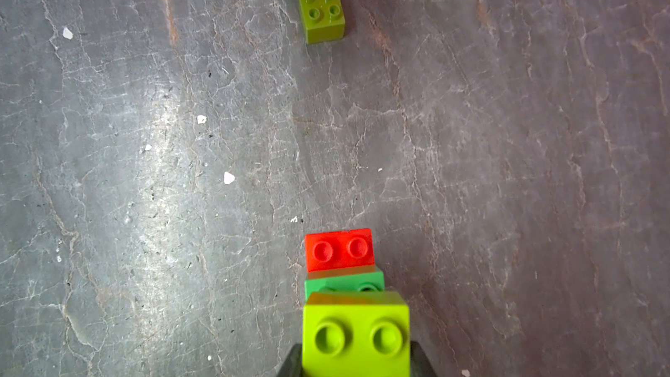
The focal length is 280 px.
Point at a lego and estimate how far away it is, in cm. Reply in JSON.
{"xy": [323, 20], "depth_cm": 22.0}
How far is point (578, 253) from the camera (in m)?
0.251
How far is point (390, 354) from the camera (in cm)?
7.8
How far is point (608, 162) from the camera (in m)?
0.262
